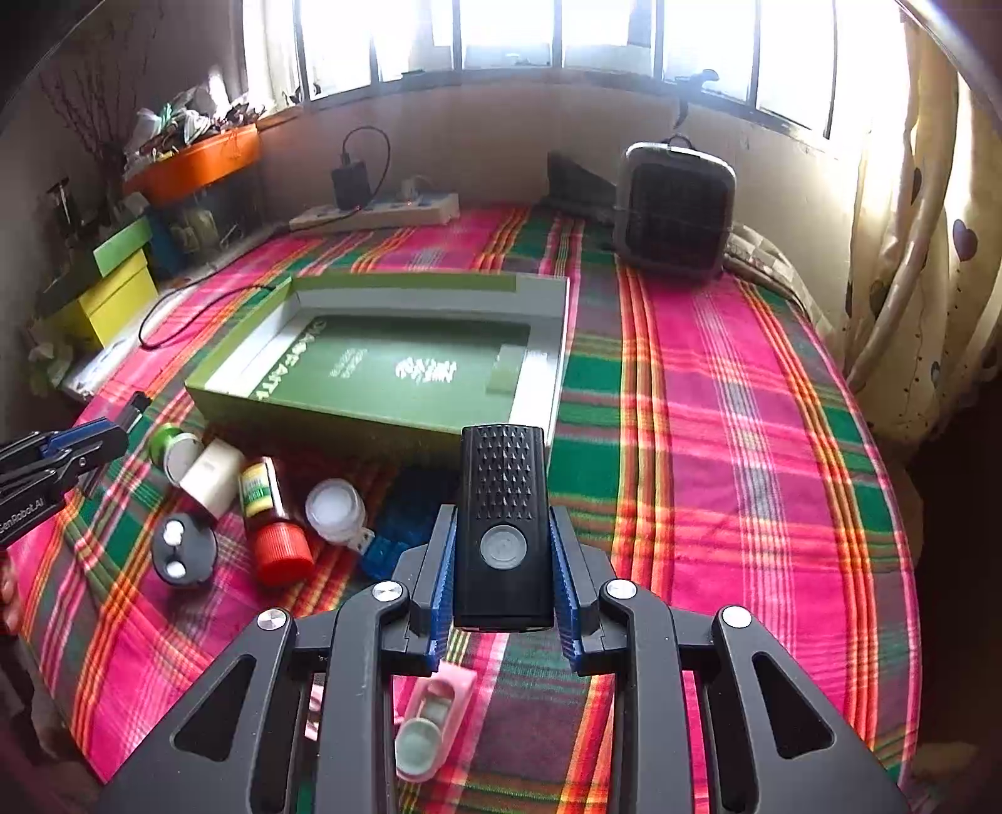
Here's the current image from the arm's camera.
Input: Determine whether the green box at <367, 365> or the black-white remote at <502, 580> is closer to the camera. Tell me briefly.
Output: The black-white remote sits closer.
